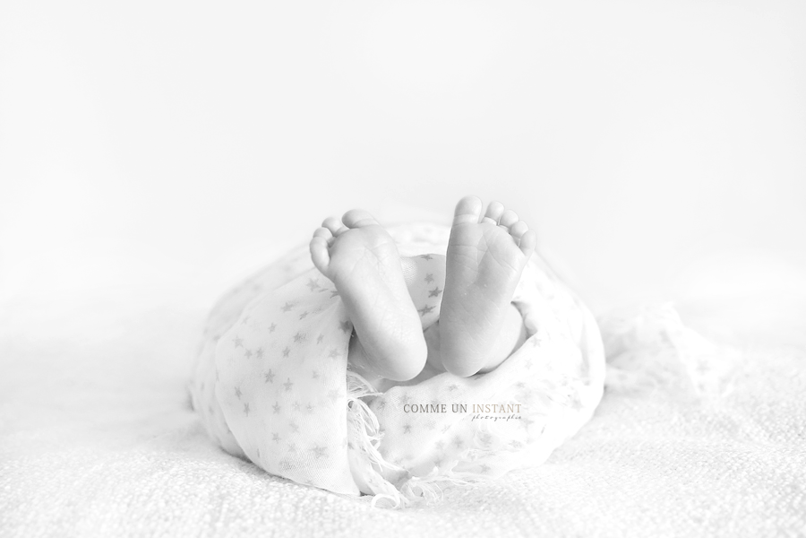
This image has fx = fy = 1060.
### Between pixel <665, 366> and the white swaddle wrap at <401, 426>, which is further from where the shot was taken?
pixel <665, 366>

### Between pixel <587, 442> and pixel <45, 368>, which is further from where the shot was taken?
pixel <45, 368>

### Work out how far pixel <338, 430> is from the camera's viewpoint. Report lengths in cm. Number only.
46.0

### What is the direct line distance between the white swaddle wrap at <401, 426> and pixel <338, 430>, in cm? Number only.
3.1

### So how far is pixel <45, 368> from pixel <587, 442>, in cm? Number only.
32.3

